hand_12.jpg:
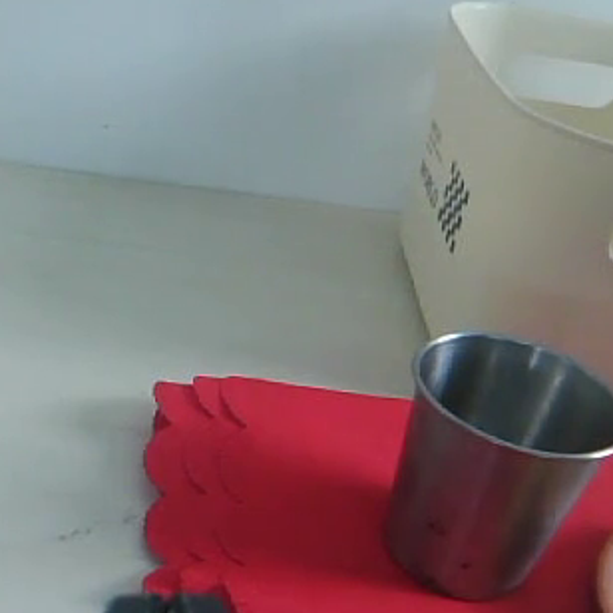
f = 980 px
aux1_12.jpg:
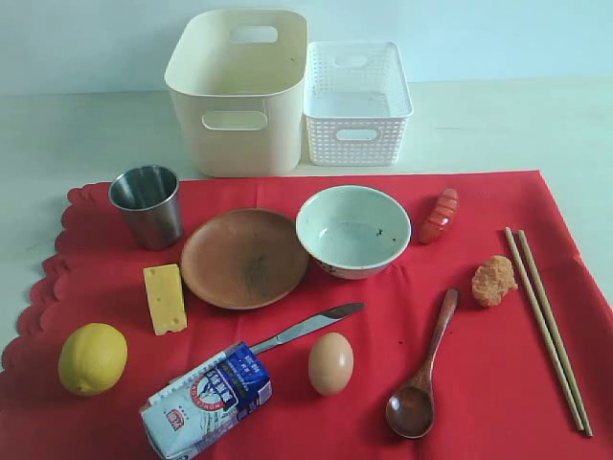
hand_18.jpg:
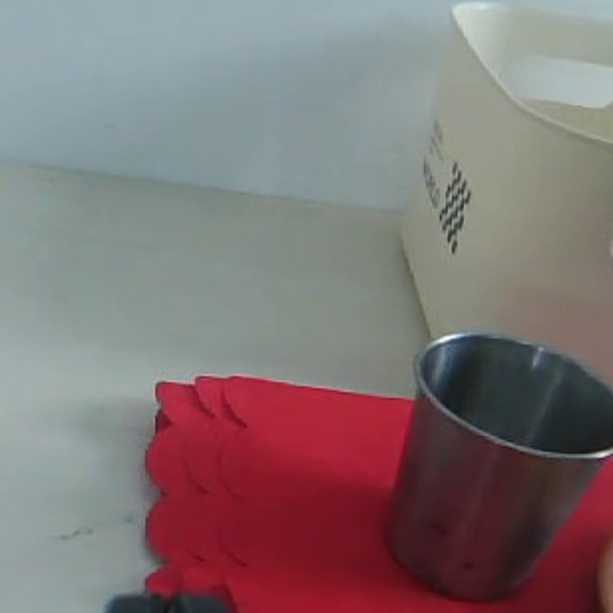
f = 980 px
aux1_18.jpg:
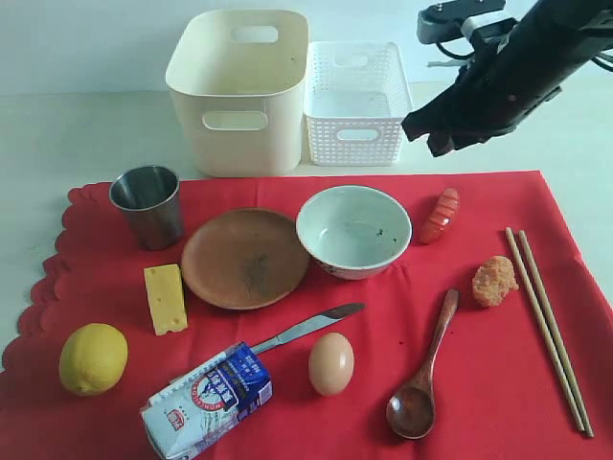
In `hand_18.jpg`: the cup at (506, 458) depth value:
32 cm
